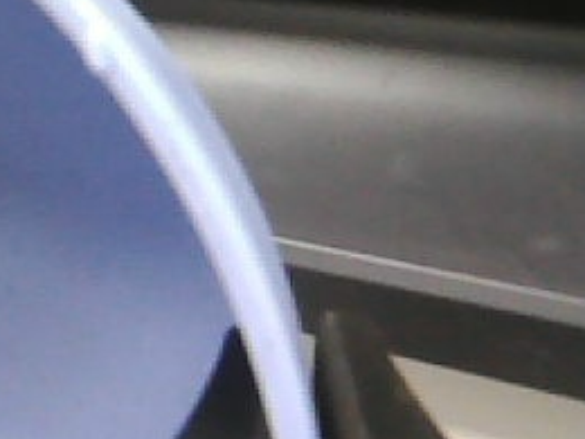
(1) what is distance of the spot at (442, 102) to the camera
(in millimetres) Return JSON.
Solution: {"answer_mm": 343}
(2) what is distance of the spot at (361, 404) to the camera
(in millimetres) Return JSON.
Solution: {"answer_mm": 95}
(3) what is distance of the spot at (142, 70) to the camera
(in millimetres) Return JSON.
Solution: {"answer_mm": 87}
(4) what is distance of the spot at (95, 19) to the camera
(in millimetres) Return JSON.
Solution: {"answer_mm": 87}
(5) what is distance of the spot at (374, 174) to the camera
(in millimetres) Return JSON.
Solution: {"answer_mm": 339}
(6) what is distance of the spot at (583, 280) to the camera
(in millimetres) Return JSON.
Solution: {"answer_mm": 306}
